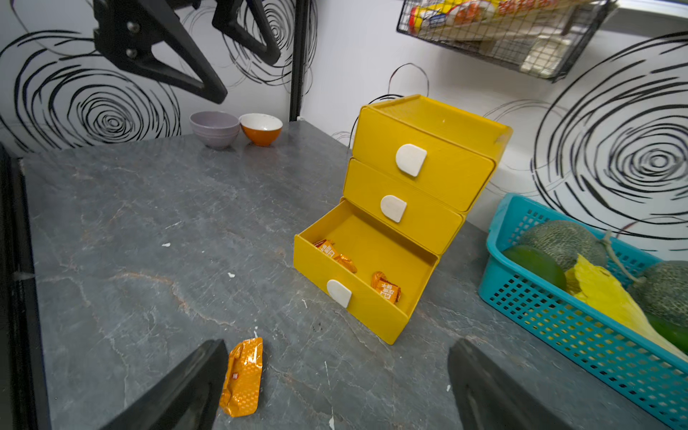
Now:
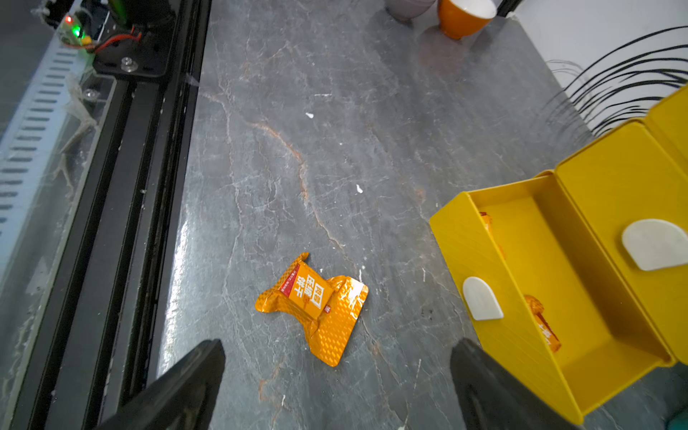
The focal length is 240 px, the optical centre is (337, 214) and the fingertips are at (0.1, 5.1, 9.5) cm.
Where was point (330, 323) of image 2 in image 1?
[241, 384]
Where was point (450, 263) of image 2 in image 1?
[319, 284]
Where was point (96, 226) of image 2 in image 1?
out of view
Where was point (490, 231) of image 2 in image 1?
[332, 249]
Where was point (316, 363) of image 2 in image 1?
[243, 425]
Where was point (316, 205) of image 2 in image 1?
[197, 307]
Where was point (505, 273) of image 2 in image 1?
[340, 268]
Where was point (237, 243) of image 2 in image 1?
[127, 383]
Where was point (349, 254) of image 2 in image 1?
[241, 325]
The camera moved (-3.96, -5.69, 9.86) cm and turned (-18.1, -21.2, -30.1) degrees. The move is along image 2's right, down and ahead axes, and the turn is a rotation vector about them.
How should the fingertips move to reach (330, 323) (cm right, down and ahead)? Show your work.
Match in image 1: (241, 384)
Lens distortion: small
With the camera's turn undone = (241, 384) rotated by (18.1, 21.2, 30.1) degrees = (298, 246)
Shift in y = 246 - 323 = -77 px
Pixels from centre = 246 - 214 = 32 px
Depth = (focal length * move down - pixels from centre * move ahead) / shift = (240 * (-5.69) - 32 * 9.86) / (-77) = (-1365.6 - 315.52) / (-77) = -1681.12 / (-77) = 21.8 cm
Right of the camera ~ -0.6 cm
Down from the camera ~ 9.3 cm
From the fingertips = (right, down, depth) - fingertips = (-0.6, 9.3, 21.8) - (0.1, 5.1, 9.5) = (-0.7, 4.2, 12.3) cm
Between the fingers? no
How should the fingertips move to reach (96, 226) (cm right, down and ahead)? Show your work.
Match in image 1: out of view, so can't triangulate
Estimated depth ~ 20.9 cm
Right of the camera = (x - centre x) * depth / focal length = (96 - 337) * 20.9 / 240 = -21.0 cm
Down from the camera = (y - centre y) * depth / focal length = (226 - 214) * 20.9 / 240 = 1.0 cm
From the fingertips = (right, down, depth) - fingertips = (-21.0, 1.0, 20.9) - (0.1, 5.1, 9.5) = (-21.1, -4.1, 11.4) cm
Between the fingers? no
